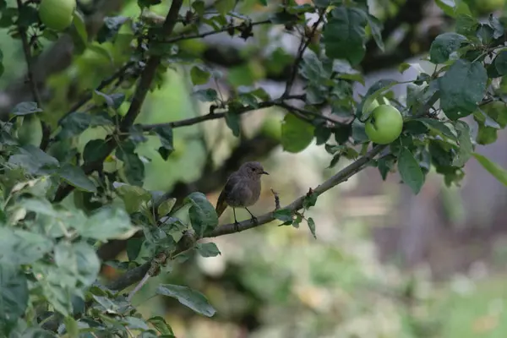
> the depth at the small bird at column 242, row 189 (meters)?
approx. 2.128 m
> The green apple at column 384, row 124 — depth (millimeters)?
approx. 1559 mm
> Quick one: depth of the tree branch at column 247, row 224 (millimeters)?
approx. 1673 mm
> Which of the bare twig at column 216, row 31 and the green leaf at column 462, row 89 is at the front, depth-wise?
the green leaf
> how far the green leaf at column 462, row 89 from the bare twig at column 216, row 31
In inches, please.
approx. 23.0 in
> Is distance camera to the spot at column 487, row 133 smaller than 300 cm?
yes
